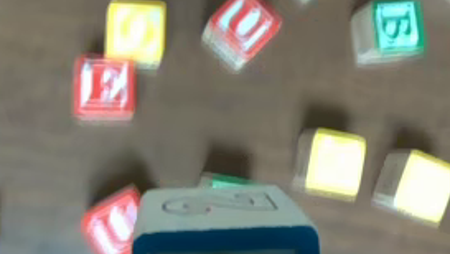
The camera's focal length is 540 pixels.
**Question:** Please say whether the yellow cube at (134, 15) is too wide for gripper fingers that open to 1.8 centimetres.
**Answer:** yes

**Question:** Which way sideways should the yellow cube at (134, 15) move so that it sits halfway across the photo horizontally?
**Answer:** right

